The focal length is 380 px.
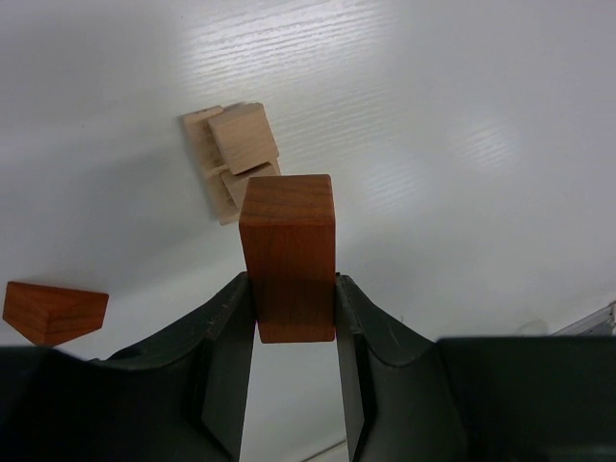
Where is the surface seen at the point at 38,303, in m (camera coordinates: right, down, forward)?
(-0.168, 0.044, 0.230)

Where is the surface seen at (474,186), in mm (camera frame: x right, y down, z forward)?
(145, -40, 335)

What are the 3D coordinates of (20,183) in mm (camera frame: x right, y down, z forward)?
(-171, -28, 219)

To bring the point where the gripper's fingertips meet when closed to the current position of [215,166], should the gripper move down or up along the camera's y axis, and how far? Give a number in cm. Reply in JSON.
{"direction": "up", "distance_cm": 6.0}

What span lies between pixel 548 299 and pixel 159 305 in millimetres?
424

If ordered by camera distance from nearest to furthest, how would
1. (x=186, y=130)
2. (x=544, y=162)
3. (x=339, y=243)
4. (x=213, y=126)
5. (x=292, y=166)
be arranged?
1. (x=213, y=126)
2. (x=186, y=130)
3. (x=292, y=166)
4. (x=339, y=243)
5. (x=544, y=162)

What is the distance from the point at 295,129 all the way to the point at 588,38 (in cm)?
26.7

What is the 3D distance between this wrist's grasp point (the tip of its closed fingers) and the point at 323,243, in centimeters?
3.5

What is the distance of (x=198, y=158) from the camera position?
236 mm

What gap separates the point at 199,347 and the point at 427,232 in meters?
0.29

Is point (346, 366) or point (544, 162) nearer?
point (346, 366)

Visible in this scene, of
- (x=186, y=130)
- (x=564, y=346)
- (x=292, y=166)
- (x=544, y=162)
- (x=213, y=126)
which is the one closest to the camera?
(x=564, y=346)

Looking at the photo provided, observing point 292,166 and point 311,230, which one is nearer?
point 311,230

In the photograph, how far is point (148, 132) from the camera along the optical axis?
23.2 centimetres

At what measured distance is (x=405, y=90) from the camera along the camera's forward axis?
0.913 ft

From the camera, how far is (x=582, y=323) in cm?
48.1

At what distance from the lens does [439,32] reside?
269 millimetres

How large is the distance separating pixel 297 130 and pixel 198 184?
77mm

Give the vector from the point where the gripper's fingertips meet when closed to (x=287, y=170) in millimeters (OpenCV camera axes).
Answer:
(-11, -62, 122)

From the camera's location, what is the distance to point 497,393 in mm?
31

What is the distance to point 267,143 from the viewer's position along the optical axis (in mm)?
216

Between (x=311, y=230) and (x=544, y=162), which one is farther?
(x=544, y=162)

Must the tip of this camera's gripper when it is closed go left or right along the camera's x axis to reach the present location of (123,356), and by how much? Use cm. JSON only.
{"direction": "left", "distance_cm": 2.7}

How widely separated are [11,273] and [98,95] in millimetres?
127

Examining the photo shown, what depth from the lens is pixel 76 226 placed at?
23.8 cm

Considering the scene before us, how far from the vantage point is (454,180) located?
0.33 metres

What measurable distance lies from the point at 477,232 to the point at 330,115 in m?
0.19
